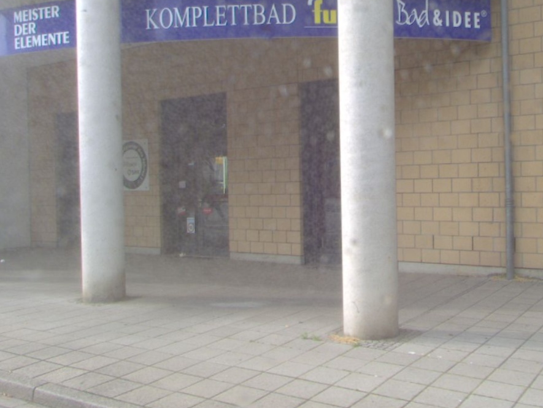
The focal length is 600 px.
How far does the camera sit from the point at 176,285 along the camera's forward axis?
28.0ft

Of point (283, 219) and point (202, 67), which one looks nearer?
point (283, 219)

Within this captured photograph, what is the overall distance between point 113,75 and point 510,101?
5171 mm

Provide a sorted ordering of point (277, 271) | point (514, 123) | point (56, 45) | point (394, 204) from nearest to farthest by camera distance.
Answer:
point (394, 204)
point (514, 123)
point (56, 45)
point (277, 271)

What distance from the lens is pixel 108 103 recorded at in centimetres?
749

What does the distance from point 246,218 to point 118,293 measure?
3733 mm

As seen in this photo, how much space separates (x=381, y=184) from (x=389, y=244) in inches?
20.0

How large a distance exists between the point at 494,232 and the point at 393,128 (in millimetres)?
3724

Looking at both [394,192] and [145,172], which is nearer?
[394,192]

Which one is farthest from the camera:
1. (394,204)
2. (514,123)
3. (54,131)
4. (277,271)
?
(54,131)

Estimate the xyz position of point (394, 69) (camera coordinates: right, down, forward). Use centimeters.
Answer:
(110, -115, 526)

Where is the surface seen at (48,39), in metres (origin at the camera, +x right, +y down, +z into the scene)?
(-3.02, -2.17, 8.55)

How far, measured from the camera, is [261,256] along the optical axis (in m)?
10.8

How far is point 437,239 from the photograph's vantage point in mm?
8713

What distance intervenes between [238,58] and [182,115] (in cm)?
385

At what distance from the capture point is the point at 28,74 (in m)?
14.9

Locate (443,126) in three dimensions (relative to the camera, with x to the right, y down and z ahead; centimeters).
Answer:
(253, -109, 856)

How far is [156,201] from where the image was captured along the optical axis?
487 inches

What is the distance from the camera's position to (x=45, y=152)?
14585mm

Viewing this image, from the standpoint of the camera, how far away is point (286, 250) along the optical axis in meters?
10.4

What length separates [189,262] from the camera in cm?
1098

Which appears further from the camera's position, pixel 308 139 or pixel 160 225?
pixel 160 225

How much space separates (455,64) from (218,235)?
8536mm
